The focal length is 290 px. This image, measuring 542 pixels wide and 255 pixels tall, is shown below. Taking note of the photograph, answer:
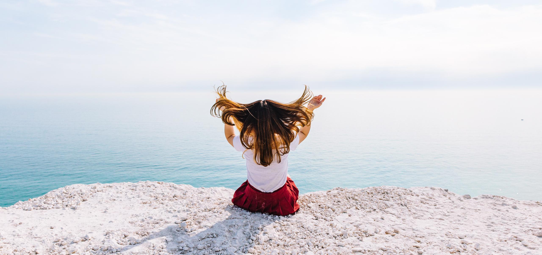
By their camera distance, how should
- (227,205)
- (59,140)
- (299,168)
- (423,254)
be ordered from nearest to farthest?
(423,254) < (227,205) < (299,168) < (59,140)

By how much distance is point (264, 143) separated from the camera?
4.03m

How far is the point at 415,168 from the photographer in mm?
16500

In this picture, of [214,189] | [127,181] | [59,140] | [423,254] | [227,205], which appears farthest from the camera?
[59,140]

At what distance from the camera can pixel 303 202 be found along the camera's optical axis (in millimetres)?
5254

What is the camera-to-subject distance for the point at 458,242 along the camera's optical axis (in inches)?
146

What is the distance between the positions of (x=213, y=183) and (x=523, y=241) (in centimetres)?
1136

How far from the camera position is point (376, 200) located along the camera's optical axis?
5363mm

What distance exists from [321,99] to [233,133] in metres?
1.52

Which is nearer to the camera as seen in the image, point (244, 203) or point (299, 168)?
point (244, 203)

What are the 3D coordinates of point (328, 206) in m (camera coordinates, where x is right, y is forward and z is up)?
(1.01, 5.09, -1.39)

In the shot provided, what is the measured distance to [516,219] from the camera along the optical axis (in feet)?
15.2

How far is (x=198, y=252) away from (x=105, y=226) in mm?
1833

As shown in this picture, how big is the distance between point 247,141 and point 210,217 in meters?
1.40

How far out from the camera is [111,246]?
3.53m

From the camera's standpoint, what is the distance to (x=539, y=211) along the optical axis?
5.04m

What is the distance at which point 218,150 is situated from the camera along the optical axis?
21078 millimetres

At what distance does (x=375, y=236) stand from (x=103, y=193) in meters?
5.19

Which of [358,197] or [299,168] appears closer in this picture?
[358,197]

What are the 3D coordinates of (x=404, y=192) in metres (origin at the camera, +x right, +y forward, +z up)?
(2.67, 5.78, -1.30)

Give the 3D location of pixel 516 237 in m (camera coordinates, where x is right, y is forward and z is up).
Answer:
(3.32, 3.90, -1.49)

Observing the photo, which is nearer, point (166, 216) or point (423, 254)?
point (423, 254)

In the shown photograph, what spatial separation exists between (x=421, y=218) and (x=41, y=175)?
17169 mm
